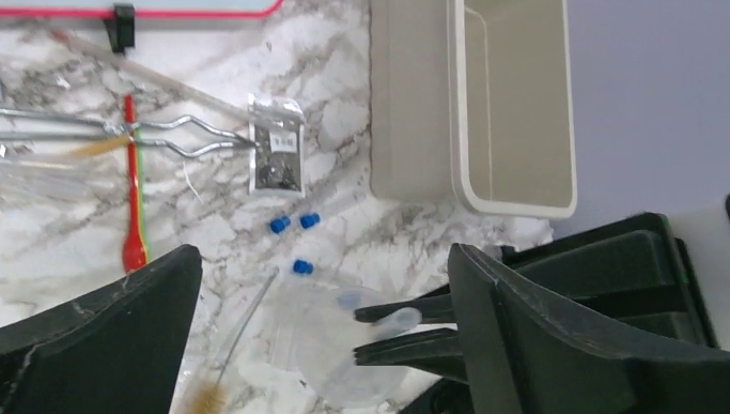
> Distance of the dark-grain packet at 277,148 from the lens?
Approximately 0.436 meters.
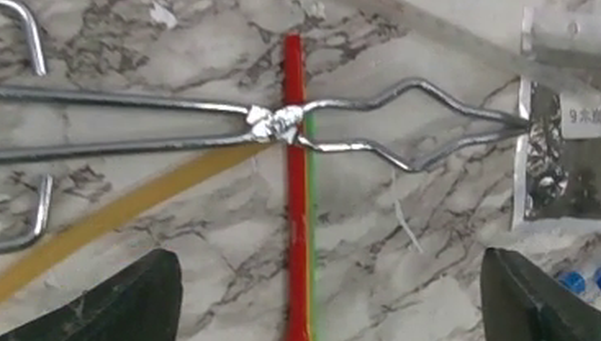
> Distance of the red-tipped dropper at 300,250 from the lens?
Approximately 0.257 meters.
